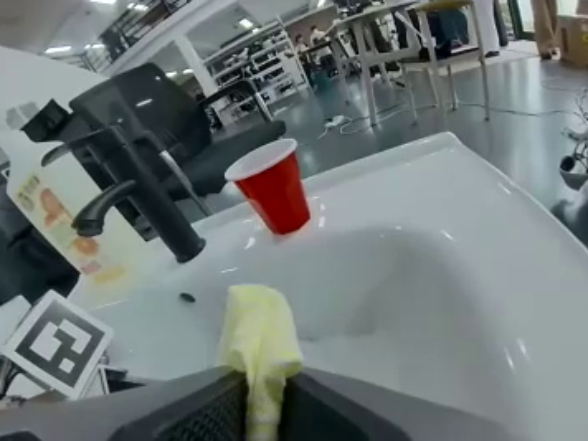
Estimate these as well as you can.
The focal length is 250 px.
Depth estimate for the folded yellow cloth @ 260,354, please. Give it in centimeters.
9.5 cm.
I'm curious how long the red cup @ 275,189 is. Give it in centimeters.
9.3 cm.
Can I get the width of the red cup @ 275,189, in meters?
0.056 m.
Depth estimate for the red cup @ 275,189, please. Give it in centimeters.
21.7 cm.
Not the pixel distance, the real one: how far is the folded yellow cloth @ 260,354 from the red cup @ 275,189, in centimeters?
15.3 cm.
